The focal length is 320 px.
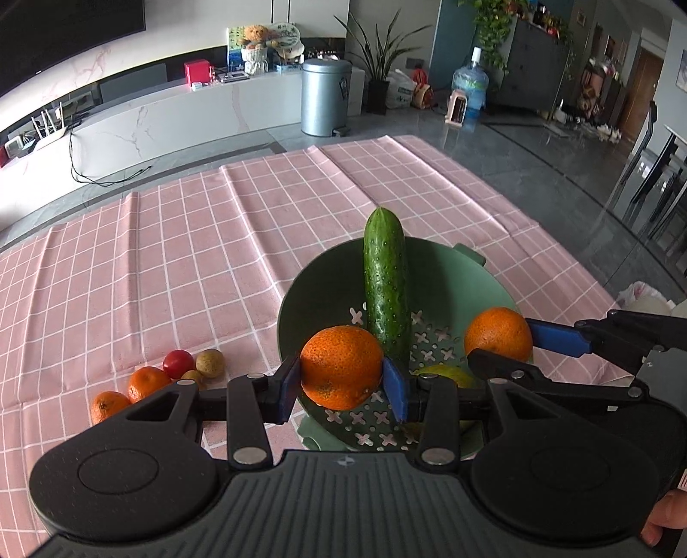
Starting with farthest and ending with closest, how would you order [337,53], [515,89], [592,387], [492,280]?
[515,89], [337,53], [492,280], [592,387]

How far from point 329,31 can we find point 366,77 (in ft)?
1.30

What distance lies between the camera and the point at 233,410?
7.9 centimetres

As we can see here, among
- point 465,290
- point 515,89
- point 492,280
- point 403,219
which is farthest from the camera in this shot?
point 515,89

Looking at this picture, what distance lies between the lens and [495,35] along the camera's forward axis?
5.718 ft

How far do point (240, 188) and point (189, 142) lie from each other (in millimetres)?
1280

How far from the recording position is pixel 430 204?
0.47m

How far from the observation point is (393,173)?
0.53 metres

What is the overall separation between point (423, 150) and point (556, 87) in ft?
10.63

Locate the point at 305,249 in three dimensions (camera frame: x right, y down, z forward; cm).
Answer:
(-4.8, -4.5, 38.1)

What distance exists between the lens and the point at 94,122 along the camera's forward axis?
102.8 cm

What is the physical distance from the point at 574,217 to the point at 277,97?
1.69 m

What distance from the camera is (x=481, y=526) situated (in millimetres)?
39

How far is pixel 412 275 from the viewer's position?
30.7 cm

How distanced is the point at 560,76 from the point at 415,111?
200.9 centimetres

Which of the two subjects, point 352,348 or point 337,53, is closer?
point 352,348

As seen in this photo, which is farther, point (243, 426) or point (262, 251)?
point (262, 251)

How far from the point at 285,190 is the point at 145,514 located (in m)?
0.47

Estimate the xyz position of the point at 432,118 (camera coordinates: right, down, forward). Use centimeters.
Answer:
(59.6, -115.6, 192.8)

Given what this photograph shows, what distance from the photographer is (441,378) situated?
0.10 meters

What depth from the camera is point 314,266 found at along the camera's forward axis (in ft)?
0.85

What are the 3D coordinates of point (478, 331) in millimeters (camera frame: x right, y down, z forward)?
(84, 28, 189)

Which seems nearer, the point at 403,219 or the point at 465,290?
the point at 465,290
